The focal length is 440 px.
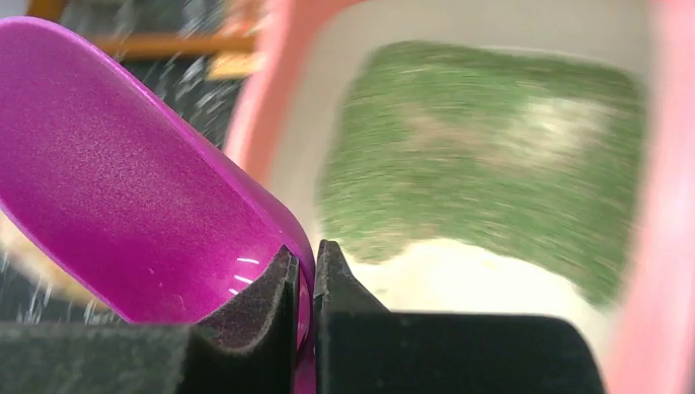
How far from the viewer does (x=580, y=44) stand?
0.317 meters

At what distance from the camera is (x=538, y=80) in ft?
1.133

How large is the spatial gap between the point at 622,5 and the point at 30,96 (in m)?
0.307

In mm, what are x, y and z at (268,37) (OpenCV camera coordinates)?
(-51, -103, 283)

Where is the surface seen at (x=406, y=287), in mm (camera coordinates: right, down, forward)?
(48, 74, 360)

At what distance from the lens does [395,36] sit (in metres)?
0.377

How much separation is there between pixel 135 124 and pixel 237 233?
0.150ft

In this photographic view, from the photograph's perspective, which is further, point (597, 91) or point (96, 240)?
point (597, 91)

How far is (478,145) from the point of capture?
1.171 feet

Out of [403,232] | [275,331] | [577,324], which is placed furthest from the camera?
[403,232]

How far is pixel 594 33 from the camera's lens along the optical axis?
11.91 inches

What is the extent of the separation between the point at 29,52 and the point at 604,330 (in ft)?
1.118

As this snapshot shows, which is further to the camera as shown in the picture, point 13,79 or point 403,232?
point 403,232

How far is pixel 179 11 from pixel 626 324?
1.871ft

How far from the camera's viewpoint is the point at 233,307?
87 mm

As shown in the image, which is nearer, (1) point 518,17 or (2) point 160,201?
(2) point 160,201

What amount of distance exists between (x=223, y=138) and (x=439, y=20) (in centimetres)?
25.6

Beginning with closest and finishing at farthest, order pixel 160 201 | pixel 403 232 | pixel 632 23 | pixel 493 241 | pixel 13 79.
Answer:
pixel 13 79, pixel 160 201, pixel 632 23, pixel 493 241, pixel 403 232

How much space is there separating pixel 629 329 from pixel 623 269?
0.129 ft

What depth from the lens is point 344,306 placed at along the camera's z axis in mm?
88

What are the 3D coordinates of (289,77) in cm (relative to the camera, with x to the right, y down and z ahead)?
(-4.3, -8.8, 32.1)

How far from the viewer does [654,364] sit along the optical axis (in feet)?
0.626

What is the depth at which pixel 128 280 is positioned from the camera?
0.440 feet
